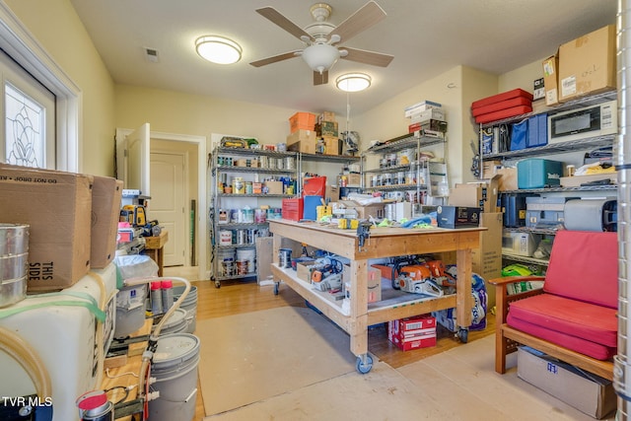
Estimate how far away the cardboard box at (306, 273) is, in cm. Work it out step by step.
Opposite edges: (306, 261), (306, 282)
Real size: about 20.3 cm
Apparent size = 282 - 261 = 21 px
Focal length: about 280 px
Distance = focal length * real size / apparent size = 280 * 20.3 / 21 = 270.7 cm
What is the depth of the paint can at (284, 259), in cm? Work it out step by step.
Opposite edges: (285, 248), (285, 268)
Real size: about 22.2 cm
Apparent size = 268 - 248 = 20 px
Distance = focal length * real size / apparent size = 280 * 22.2 / 20 = 310.8 cm
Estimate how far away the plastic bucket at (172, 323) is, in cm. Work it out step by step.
Opposite edges: (161, 328), (188, 328)
Real size: about 16.0 cm
Apparent size = 188 - 161 = 27 px
Distance = focal length * real size / apparent size = 280 * 16.0 / 27 = 165.9 cm
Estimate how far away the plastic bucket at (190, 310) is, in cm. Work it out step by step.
Opposite edges: (191, 285), (191, 333)
Real size: about 38.3 cm
Apparent size = 333 - 285 = 48 px
Distance = focal length * real size / apparent size = 280 * 38.3 / 48 = 223.4 cm
